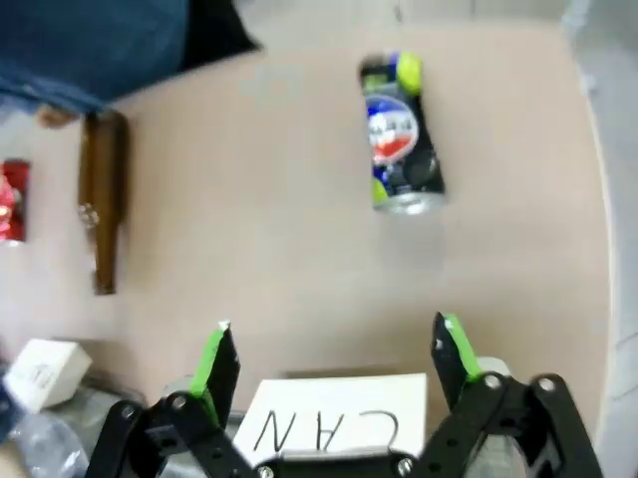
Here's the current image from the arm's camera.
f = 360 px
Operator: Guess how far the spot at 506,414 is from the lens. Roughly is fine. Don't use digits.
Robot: ninety millimetres
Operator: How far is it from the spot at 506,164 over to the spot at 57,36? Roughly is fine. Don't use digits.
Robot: four hundred seventy-four millimetres
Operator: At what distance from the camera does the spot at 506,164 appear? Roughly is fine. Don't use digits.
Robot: two hundred forty-two millimetres
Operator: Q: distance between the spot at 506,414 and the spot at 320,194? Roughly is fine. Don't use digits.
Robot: two hundred nineteen millimetres
